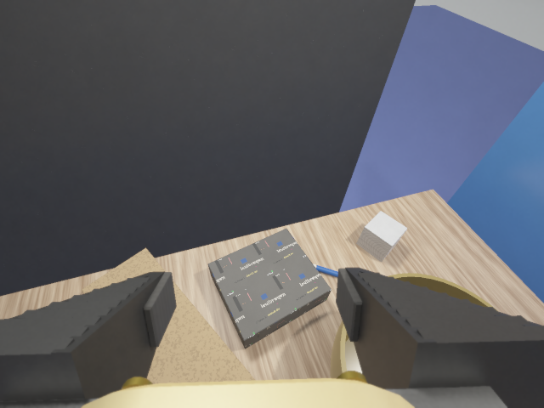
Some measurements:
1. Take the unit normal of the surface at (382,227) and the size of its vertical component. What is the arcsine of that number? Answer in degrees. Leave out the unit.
90
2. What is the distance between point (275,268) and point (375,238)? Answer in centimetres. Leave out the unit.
16.4
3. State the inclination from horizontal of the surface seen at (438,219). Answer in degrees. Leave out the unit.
0
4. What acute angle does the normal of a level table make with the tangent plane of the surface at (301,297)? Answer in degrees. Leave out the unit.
90
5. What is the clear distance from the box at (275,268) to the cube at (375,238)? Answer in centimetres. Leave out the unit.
10.5
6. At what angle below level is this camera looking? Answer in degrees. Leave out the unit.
49
